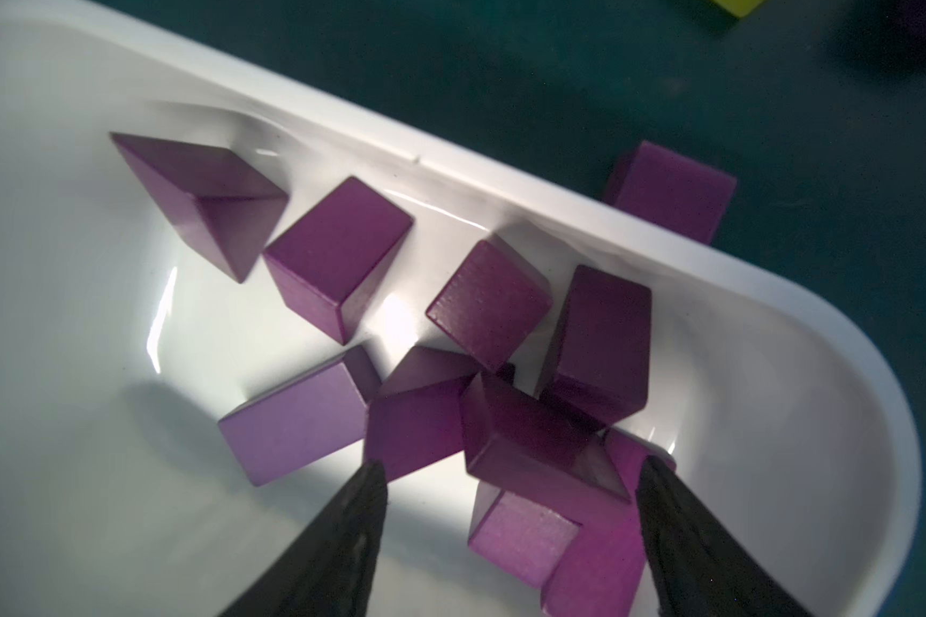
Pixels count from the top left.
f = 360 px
lateral/vertical alignment correction for the stray purple brick at pixel x=672, y=192
In centimeters, please. Roughly is fine. The offset is 5 centimetres to the right and 6 centimetres up.
Gripper needs to go left or right to reach the tilted brick at pixel x=545, y=443? right
distance camera the stray purple brick at pixel x=672, y=192
In centimeters, please. Roughly is fine. Somewhere near 10 centimetres.
